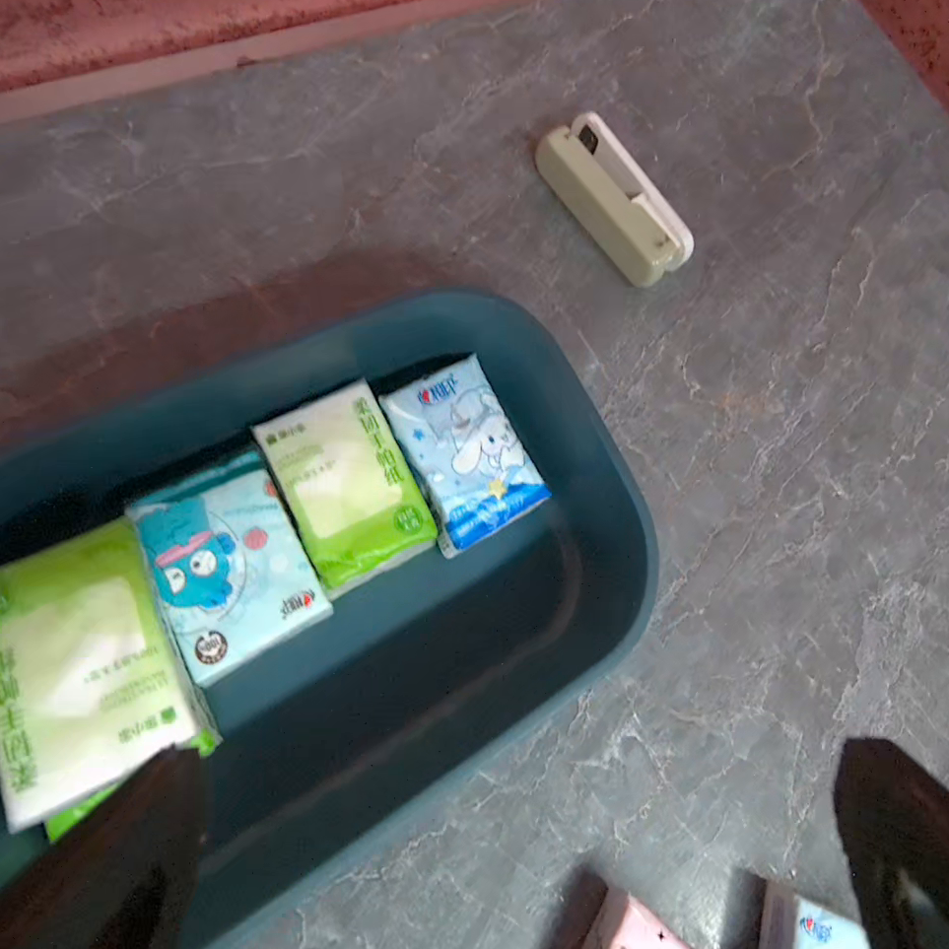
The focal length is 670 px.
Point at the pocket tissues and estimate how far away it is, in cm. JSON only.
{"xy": [342, 480], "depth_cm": 27.9}
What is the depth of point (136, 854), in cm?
7.9
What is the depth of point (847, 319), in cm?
44.0
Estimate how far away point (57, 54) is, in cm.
35.8
